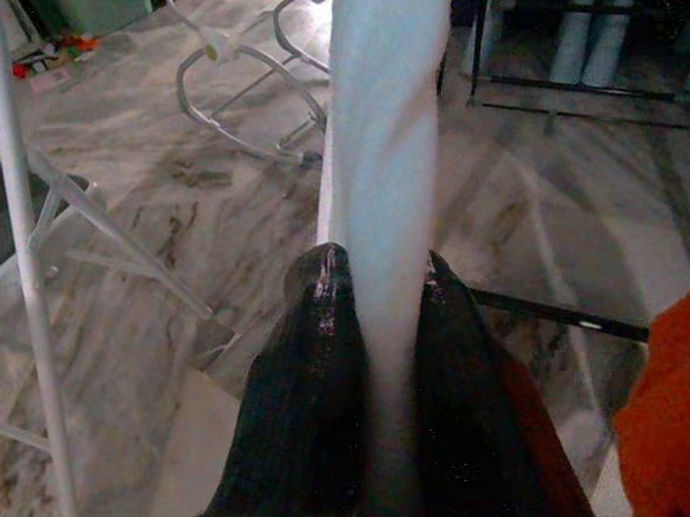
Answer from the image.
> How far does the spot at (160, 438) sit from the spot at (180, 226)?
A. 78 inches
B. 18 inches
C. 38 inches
B
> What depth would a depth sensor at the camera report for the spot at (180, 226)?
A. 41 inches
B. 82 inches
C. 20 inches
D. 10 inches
A
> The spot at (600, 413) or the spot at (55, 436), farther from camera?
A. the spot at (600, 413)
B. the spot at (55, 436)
A
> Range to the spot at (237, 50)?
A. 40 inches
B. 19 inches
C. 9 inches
A
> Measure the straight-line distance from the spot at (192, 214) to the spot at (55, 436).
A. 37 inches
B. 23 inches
B
